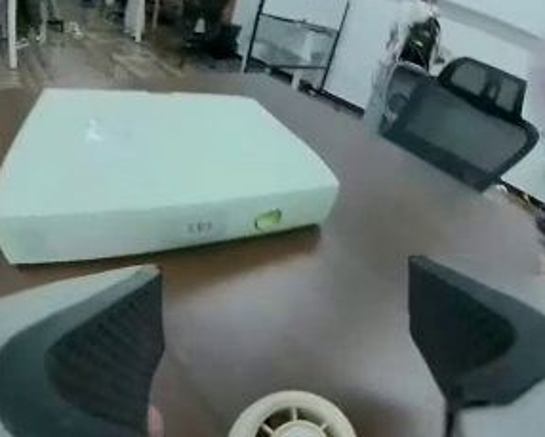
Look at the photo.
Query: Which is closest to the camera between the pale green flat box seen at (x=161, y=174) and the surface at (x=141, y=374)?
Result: the surface at (x=141, y=374)
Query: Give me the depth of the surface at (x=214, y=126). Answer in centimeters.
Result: approx. 35.1 cm
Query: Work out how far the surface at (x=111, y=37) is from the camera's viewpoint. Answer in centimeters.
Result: approx. 294.2 cm
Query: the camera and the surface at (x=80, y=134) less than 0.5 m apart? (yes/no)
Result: yes
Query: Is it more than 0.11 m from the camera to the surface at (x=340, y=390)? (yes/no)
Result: yes
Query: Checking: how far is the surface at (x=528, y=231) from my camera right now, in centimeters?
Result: approx. 47.0 cm
